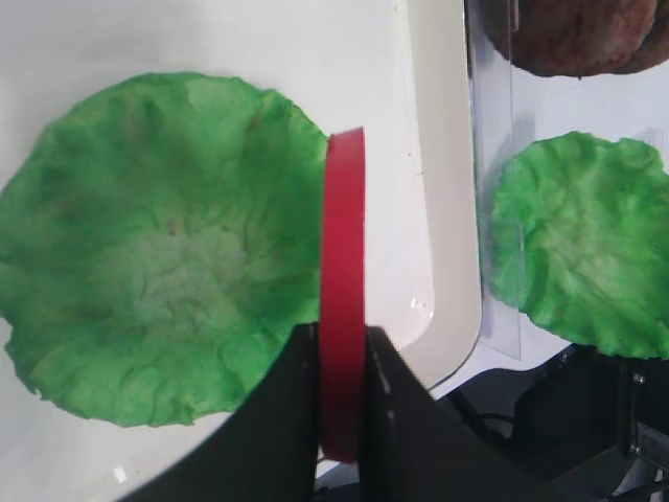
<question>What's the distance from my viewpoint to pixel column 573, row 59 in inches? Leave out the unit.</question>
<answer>7.7</answer>
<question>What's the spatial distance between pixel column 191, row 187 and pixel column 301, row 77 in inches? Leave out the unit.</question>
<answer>2.5</answer>
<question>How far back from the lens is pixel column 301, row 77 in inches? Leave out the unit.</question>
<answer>7.7</answer>
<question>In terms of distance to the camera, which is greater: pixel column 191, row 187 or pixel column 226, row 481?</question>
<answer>pixel column 191, row 187</answer>
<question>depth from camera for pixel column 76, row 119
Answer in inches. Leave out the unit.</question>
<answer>5.6</answer>
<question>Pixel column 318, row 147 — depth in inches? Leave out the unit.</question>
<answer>7.2</answer>
